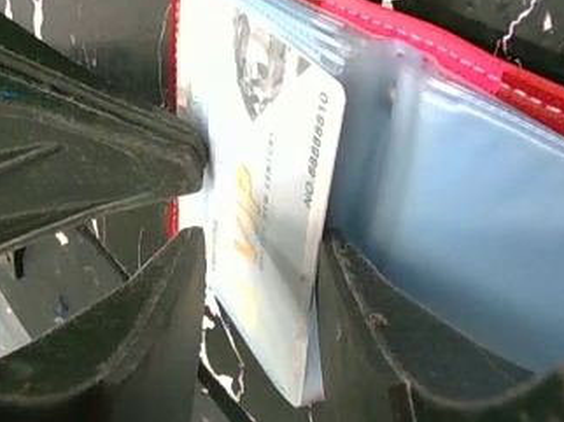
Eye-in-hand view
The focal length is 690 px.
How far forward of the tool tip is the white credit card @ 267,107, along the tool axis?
About 21 millimetres
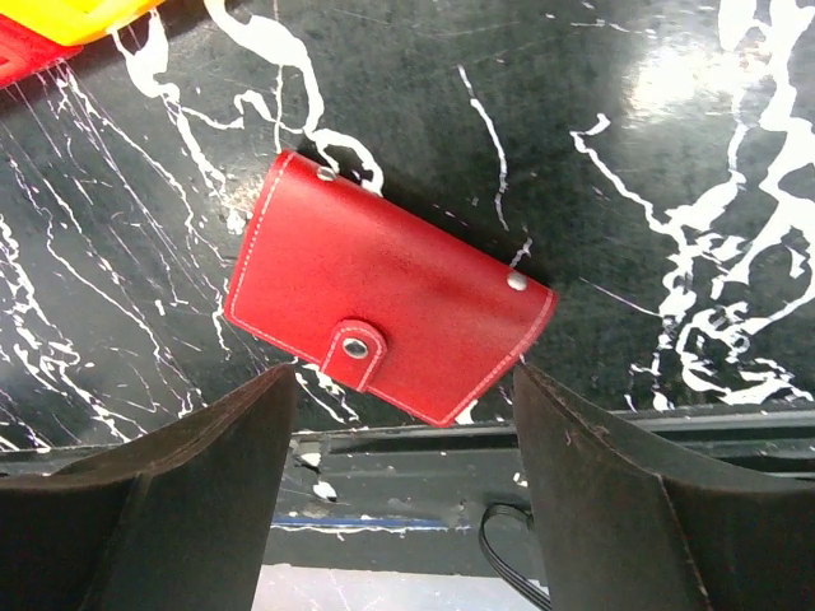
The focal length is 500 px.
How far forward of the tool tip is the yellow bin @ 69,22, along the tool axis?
About 53 millimetres
